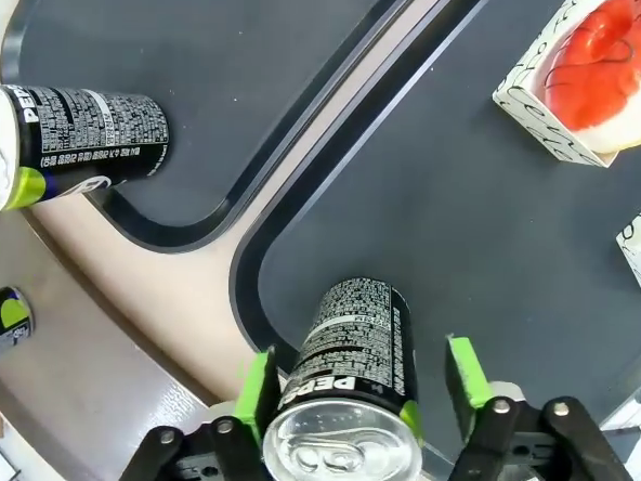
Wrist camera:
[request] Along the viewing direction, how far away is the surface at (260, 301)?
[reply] 9.0 inches
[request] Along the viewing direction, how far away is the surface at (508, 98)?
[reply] 6.2 inches
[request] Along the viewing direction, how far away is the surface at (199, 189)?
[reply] 8.6 inches
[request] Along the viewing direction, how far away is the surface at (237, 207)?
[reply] 8.6 inches
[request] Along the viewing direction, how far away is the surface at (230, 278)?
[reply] 8.8 inches
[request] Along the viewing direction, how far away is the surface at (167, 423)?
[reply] 10.8 inches
